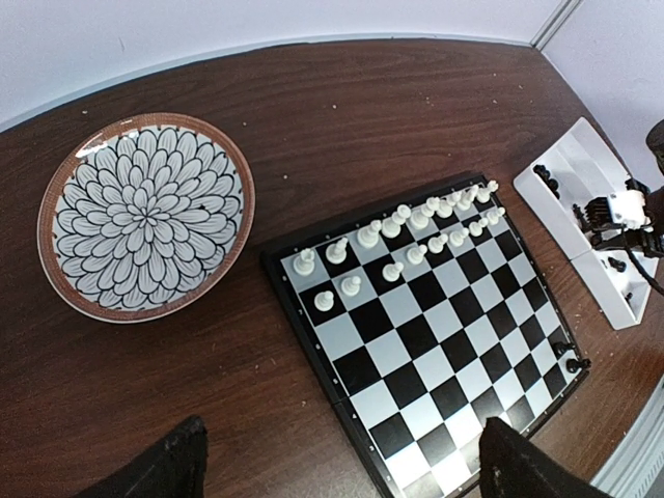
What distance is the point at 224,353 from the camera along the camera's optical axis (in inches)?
10.76

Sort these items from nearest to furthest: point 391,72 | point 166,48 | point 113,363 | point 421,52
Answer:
point 113,363, point 166,48, point 391,72, point 421,52

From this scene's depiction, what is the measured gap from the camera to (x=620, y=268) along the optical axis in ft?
1.369

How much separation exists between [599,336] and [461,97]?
1.303 feet

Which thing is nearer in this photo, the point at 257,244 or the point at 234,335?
the point at 234,335

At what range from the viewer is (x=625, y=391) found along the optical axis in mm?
359

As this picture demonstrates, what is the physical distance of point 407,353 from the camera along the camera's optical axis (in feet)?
0.961

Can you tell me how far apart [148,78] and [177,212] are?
214mm

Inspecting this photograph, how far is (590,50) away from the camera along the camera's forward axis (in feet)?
1.844

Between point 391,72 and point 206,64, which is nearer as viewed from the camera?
point 206,64

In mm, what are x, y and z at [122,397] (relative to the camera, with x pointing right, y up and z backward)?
(-182, -115, -238)

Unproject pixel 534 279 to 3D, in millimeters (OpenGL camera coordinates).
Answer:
(221, -23, -358)

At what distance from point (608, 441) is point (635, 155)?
0.603m

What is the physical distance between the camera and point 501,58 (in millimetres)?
560

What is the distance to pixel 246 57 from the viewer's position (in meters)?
0.399

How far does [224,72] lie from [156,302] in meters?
0.300

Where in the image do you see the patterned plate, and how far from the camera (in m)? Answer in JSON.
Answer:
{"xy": [145, 213], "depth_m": 0.287}

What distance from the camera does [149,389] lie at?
0.808 feet
